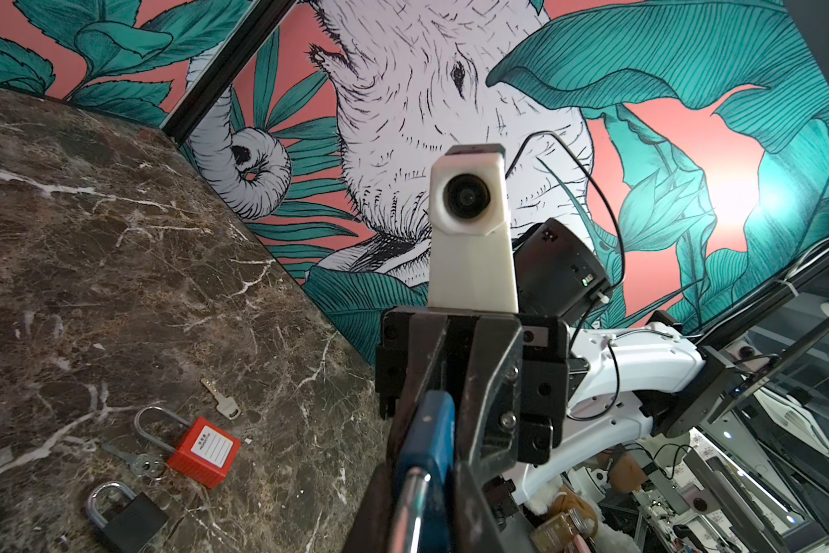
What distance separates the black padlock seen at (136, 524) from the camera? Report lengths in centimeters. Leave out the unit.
23.6
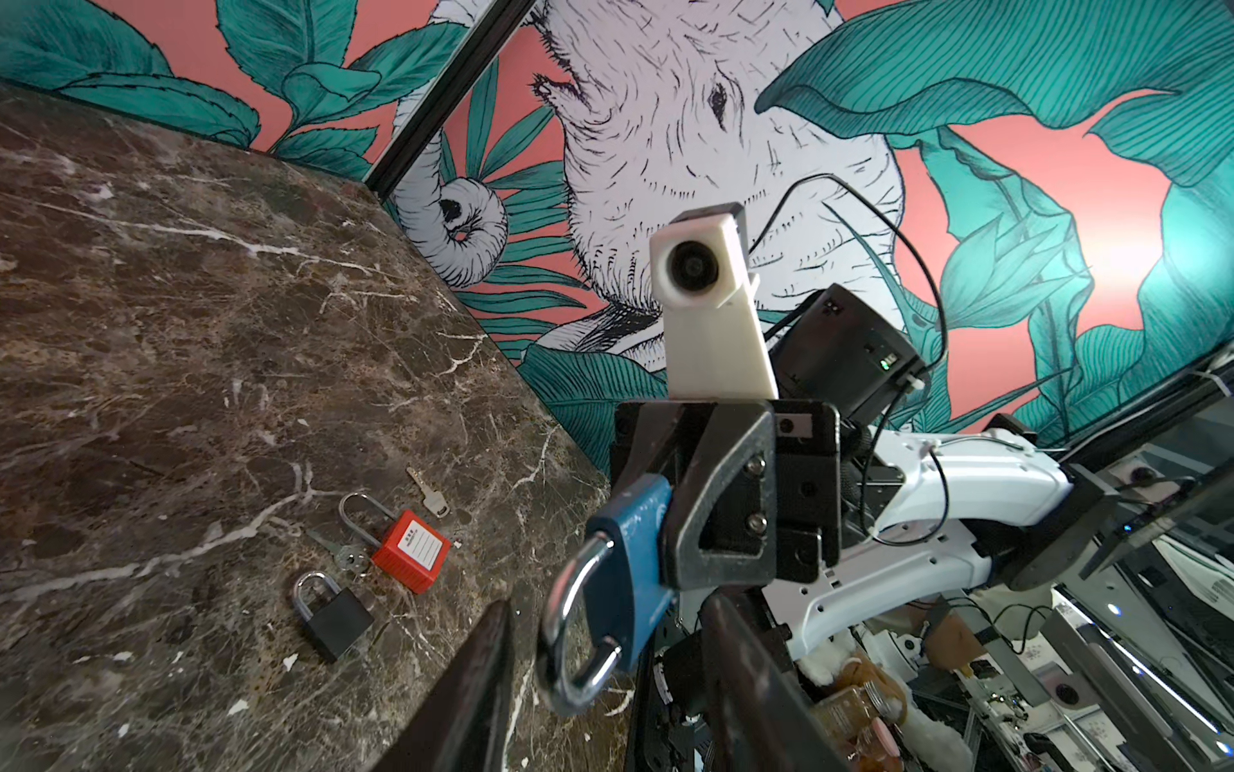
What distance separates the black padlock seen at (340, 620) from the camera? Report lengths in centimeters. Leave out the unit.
26.8
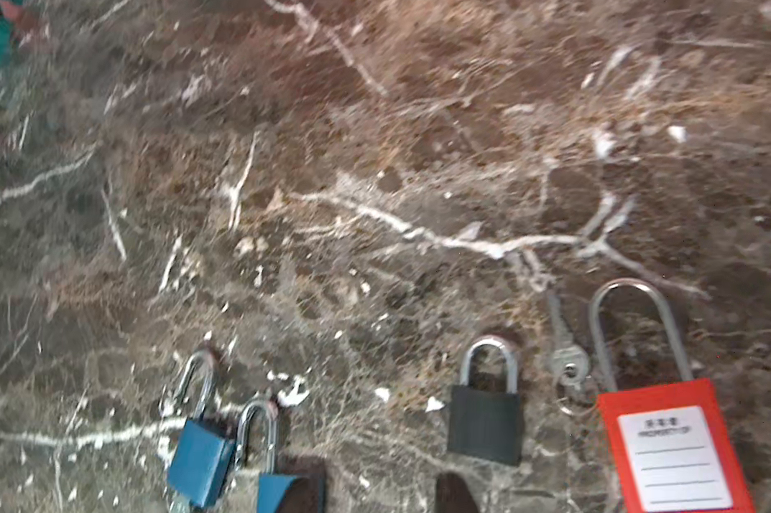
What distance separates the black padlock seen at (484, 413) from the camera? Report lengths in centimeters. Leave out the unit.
21.2
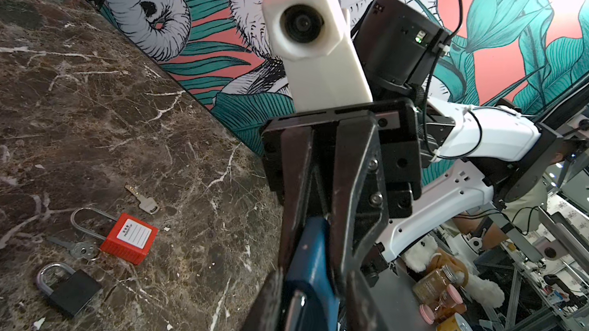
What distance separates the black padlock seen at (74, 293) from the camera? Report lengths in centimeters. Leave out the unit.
25.5
